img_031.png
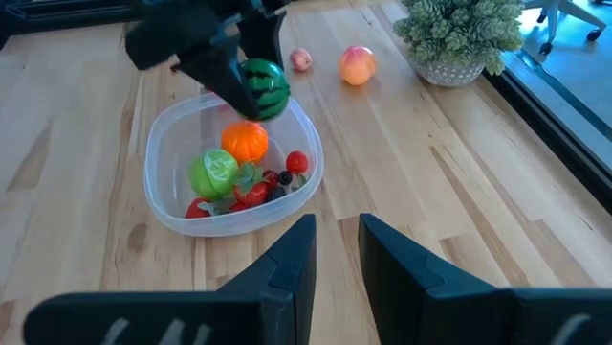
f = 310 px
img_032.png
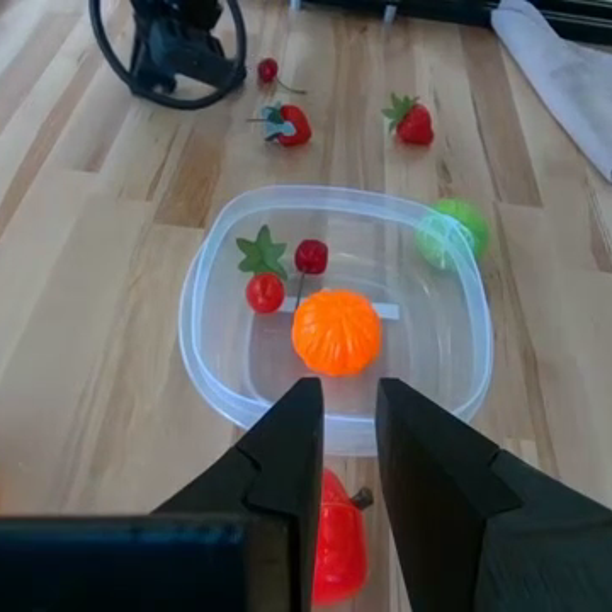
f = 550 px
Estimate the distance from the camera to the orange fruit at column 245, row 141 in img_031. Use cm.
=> 32 cm from the camera.
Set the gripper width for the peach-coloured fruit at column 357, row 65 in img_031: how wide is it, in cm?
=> Close to 5 cm.
